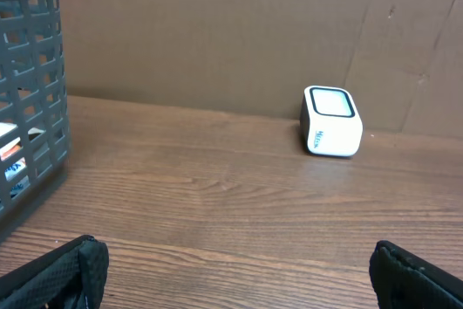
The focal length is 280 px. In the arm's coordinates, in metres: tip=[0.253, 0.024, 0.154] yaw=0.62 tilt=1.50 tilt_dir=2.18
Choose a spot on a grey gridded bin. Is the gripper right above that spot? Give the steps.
Grey gridded bin: pixel (10, 78)
Where the gripper would land: below the picture
Gap right in the picture ≈ -0.192 m
Gap up in the picture ≈ 0.172 m
Picture right, in the arm's axes = (cos(yaw), sin(yaw)) = (cos(0.62), sin(0.62)) = (0.814, 0.581)
Picture up, in the arm's axes = (-sin(yaw), cos(yaw)) = (-0.581, 0.814)
Move = gap right * picture right + gap up * picture up = -0.192 * (0.814, 0.581) + 0.172 * (-0.581, 0.814) = (-0.256, 0.028) m
Goal = tip + move = (0.253, 0.024) + (-0.256, 0.028) = (-0.003, 0.052) m
Distance to move = sqrt((-0.256)^2 + 0.028^2) = 0.258 m
Lined up (within 0.02 m)? 0.258 >= 0.02, so no
